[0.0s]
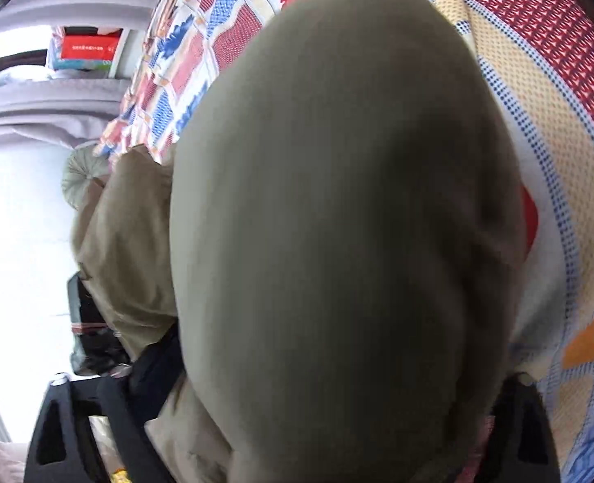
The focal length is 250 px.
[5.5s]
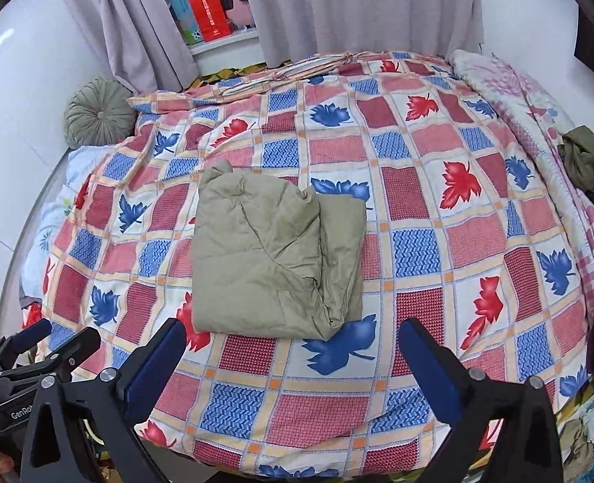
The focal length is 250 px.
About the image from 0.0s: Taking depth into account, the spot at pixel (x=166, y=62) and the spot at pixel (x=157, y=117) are 134 millimeters apart.
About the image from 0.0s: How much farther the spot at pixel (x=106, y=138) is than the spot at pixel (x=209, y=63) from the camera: 505 millimeters.
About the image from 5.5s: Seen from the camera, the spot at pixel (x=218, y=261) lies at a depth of 401 millimeters.
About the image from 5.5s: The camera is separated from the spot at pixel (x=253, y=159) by 643 millimeters.
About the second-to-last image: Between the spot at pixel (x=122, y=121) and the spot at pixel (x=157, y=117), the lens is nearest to the spot at pixel (x=157, y=117).
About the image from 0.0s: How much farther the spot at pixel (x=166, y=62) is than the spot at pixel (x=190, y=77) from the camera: 52 millimeters.
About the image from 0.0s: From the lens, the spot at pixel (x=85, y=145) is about 853 millimeters away.
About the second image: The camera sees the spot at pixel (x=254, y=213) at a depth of 423 millimeters.
